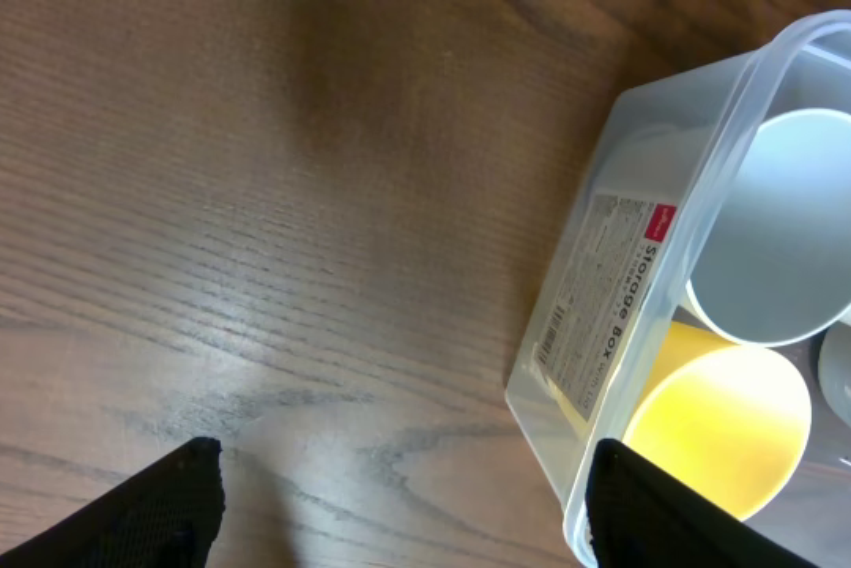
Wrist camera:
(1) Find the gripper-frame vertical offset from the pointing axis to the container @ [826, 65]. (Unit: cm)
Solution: up: 6.4 cm
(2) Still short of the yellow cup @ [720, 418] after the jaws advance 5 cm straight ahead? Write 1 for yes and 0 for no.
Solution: 1
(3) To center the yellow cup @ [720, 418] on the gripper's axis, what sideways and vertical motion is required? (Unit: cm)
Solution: right: 13.0 cm, then down: 6.6 cm
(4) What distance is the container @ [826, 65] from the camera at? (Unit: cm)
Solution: 15.4 cm
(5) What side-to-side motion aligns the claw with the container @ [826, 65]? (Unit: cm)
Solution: right: 13.1 cm
